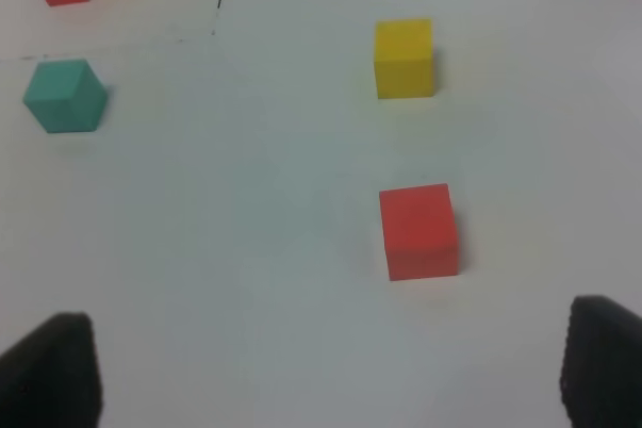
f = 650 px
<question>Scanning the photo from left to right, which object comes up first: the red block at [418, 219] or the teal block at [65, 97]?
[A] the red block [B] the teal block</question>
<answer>[B] the teal block</answer>
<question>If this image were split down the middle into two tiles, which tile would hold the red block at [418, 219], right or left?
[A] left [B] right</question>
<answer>[B] right</answer>
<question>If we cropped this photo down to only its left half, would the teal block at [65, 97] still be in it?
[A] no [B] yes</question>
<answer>[B] yes</answer>
